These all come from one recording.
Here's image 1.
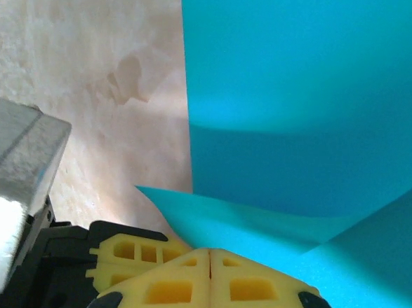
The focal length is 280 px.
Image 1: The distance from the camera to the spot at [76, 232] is 0.125 meters.
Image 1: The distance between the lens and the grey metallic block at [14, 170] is 0.068 meters.
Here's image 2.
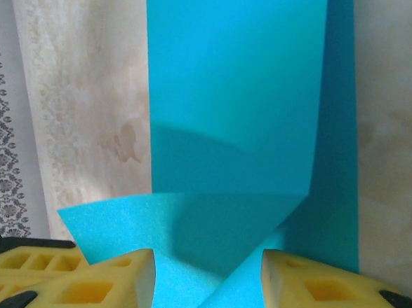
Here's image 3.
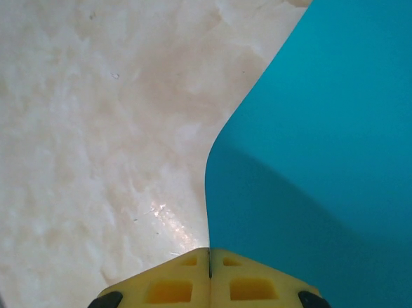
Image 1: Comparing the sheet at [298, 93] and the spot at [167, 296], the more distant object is the sheet at [298, 93].
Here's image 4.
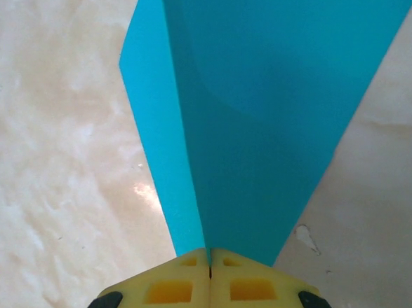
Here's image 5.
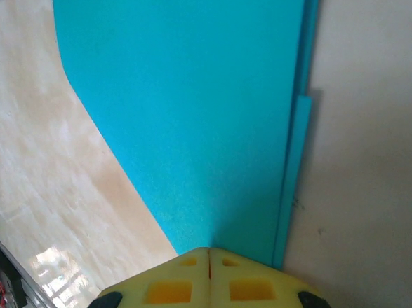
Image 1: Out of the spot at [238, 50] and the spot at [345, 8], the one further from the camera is the spot at [238, 50].
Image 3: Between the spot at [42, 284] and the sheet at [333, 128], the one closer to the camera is the sheet at [333, 128].
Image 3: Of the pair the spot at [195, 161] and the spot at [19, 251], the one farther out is the spot at [19, 251].
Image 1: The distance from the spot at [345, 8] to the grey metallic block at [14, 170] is 0.099 meters.
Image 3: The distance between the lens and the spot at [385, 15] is 0.114 meters.
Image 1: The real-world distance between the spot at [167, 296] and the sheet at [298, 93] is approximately 0.074 meters.
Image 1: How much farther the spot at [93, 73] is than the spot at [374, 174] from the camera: 0.113 meters.
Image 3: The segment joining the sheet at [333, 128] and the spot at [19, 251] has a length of 0.217 meters.
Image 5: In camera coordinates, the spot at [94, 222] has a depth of 0.142 meters.
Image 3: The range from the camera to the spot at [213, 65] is 0.151 meters.
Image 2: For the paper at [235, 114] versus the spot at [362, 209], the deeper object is the paper at [235, 114].
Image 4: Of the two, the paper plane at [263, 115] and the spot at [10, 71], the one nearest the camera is the paper plane at [263, 115].
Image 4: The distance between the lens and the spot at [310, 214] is 0.097 meters.
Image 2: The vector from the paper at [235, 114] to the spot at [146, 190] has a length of 0.101 meters.
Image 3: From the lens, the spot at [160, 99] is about 0.163 meters away.
